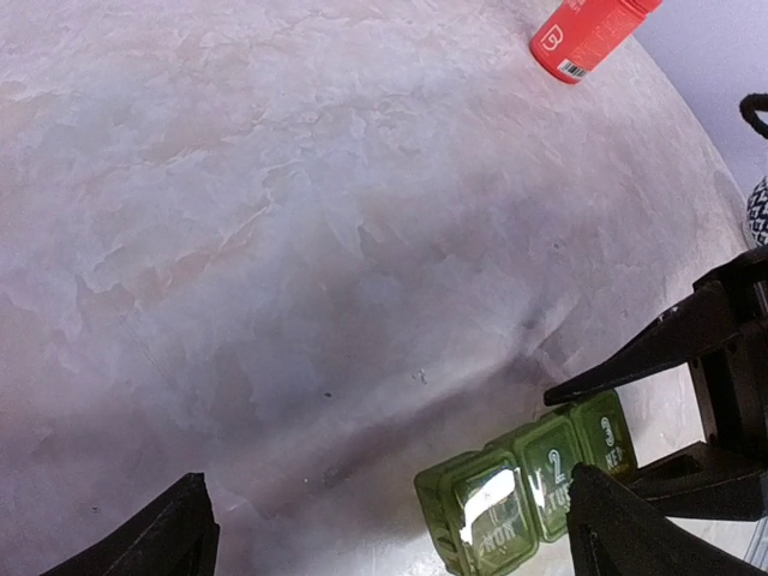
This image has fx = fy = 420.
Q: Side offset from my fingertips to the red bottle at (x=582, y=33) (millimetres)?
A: I'd say 140 millimetres to the right.
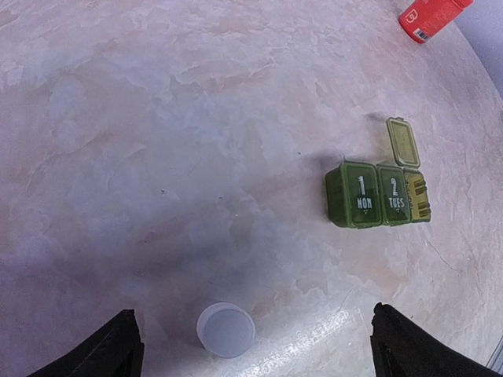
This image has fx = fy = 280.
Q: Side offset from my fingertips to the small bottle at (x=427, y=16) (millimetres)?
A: I'd say 225 millimetres to the right.
